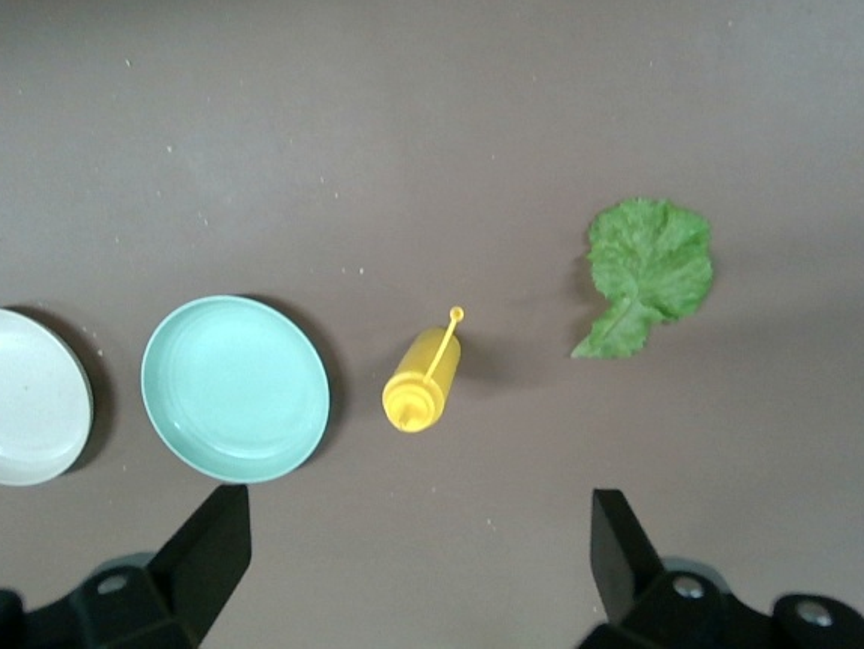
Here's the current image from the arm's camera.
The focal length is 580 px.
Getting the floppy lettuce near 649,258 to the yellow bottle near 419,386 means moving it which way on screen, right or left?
Left.

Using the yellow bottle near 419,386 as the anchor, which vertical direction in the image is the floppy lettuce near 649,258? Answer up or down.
Up.

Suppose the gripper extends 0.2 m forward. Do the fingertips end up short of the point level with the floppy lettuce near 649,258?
Yes.

